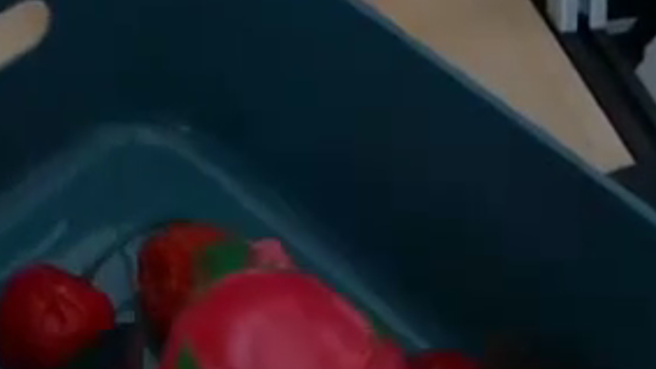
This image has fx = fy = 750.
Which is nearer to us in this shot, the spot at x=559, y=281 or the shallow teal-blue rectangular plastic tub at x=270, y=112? The spot at x=559, y=281.
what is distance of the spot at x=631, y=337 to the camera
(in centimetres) About 14.3 centimetres from the camera.
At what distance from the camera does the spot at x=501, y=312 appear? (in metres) It's roughly 0.161 metres from the lens.
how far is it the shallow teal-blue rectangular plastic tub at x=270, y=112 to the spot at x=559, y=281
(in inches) The distance is about 2.9 inches.
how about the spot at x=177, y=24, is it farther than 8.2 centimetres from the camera Yes
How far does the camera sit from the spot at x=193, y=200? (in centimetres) That's 18.1 centimetres.
